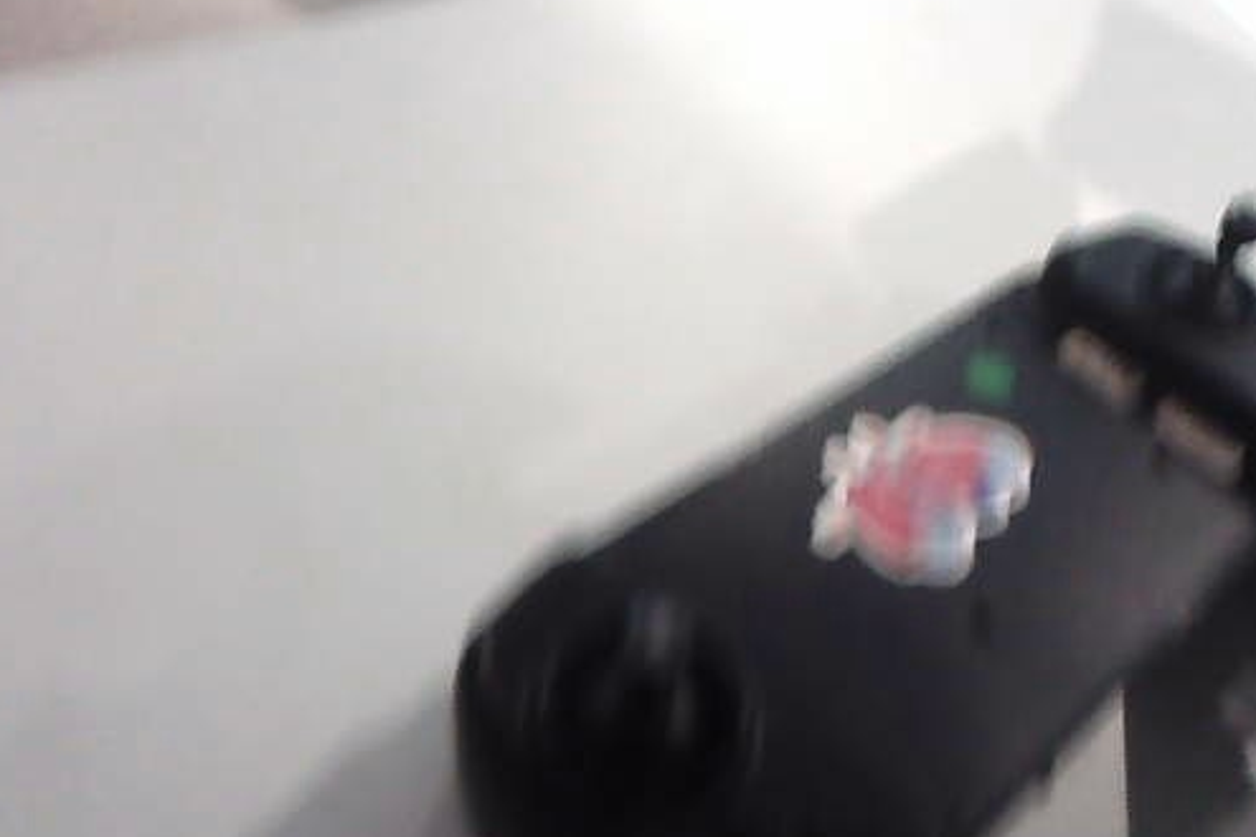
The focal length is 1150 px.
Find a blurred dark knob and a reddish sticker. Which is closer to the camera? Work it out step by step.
Blurred dark knob: pixel (658, 675), depth ~ 16.4 cm
Reddish sticker: pixel (924, 490), depth ~ 21.9 cm
Compare the depths: 16.4 < 21.9
Answer: blurred dark knob
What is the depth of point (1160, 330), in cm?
25.5
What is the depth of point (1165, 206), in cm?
35.4
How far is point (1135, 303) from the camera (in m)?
0.258
